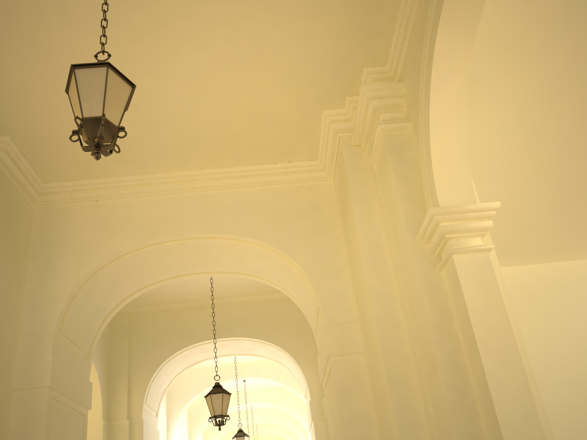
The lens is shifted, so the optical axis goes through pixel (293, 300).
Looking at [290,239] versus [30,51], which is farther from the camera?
[290,239]

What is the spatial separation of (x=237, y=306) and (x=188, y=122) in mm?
5692

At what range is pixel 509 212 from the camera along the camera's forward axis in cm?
984

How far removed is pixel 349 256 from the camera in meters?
6.90

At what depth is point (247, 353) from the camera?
40.8 ft

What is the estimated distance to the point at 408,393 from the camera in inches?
210

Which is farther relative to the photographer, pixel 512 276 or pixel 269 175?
pixel 512 276

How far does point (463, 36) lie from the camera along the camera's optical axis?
456 cm

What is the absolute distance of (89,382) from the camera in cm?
767

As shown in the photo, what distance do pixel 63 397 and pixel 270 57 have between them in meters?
5.11

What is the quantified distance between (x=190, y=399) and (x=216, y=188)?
10047mm

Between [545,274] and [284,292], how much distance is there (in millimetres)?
7299

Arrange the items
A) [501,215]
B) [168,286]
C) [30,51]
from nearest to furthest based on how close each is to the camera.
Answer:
[30,51]
[501,215]
[168,286]

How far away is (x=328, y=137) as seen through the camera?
22.9 feet

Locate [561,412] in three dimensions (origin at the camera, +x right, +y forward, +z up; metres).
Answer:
(5.76, 10.80, -2.41)

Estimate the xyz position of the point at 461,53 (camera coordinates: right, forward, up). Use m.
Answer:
(1.56, 4.66, 2.29)

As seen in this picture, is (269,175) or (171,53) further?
(269,175)

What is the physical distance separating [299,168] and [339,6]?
8.35 ft

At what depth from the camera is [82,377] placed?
24.4ft

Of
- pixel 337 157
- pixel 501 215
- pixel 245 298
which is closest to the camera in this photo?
pixel 337 157

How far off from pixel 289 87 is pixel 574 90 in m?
4.04

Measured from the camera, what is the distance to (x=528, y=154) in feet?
26.9

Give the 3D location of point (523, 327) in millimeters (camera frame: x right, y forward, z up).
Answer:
(5293, 11573, -645)
